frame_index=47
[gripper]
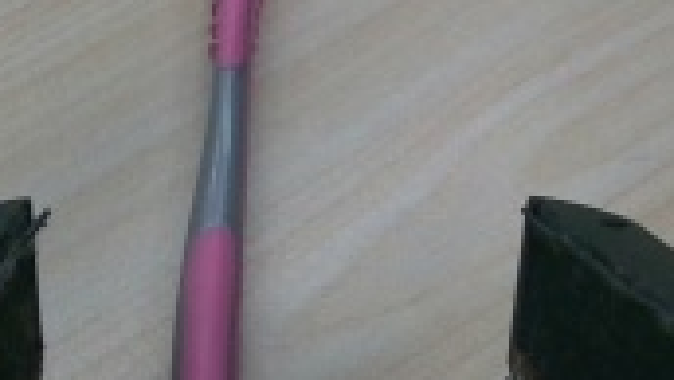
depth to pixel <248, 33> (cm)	15.3
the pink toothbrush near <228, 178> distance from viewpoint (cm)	13.8
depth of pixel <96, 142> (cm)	14.8
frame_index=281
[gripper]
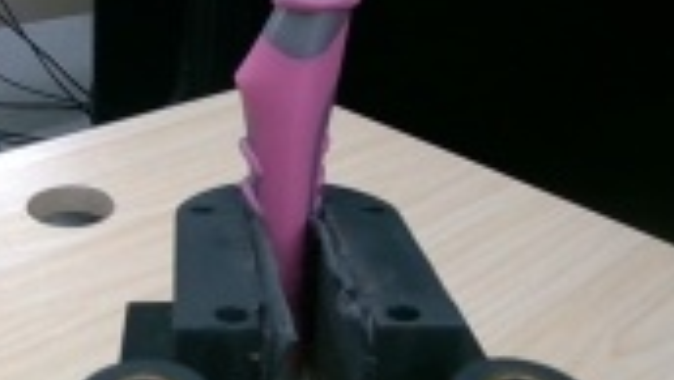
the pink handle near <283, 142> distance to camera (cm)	9.6
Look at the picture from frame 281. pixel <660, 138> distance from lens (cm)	85.7
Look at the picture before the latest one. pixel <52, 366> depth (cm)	12.9
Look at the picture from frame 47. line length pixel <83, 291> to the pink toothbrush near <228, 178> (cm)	3.0
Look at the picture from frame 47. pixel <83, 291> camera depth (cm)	13.5
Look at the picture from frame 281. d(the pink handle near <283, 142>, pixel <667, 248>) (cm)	46.6
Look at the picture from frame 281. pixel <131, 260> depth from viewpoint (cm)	42.9
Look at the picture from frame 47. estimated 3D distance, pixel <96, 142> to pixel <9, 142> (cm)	1.6
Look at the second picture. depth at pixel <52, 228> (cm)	44.6
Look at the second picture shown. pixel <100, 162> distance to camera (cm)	52.5
